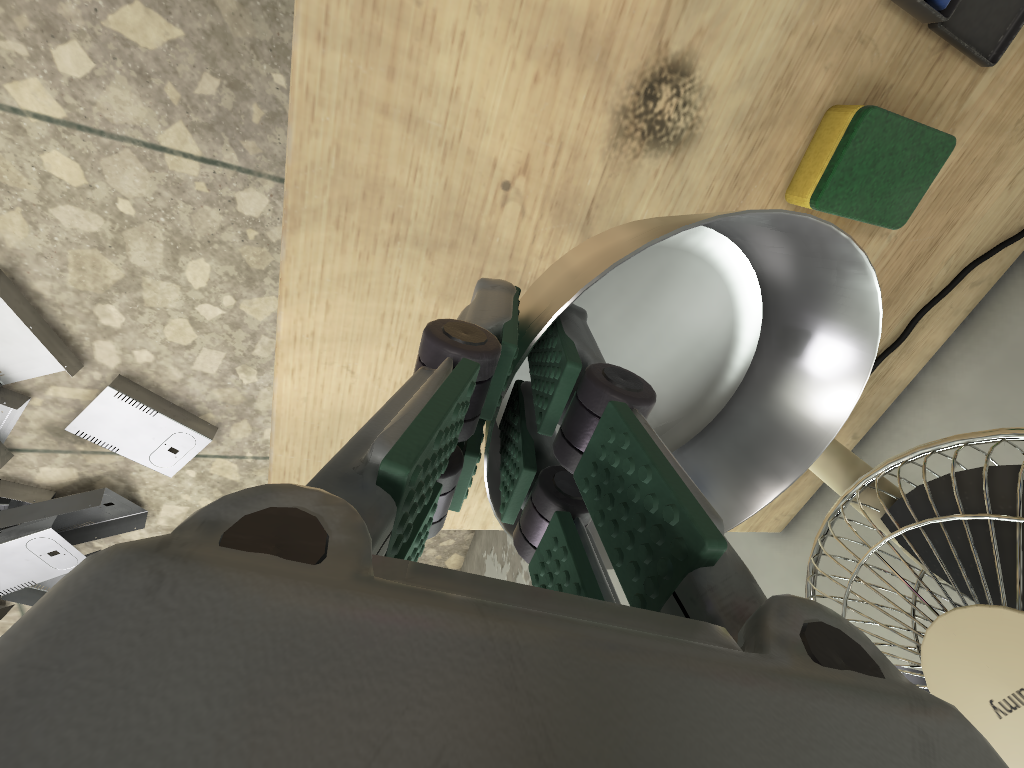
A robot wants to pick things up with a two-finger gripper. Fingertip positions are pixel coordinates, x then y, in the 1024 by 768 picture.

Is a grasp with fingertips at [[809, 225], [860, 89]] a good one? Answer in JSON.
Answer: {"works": true}

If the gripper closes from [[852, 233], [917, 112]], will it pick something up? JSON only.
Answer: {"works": true}

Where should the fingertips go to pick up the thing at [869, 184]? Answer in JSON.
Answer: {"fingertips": [[822, 228], [893, 101]]}

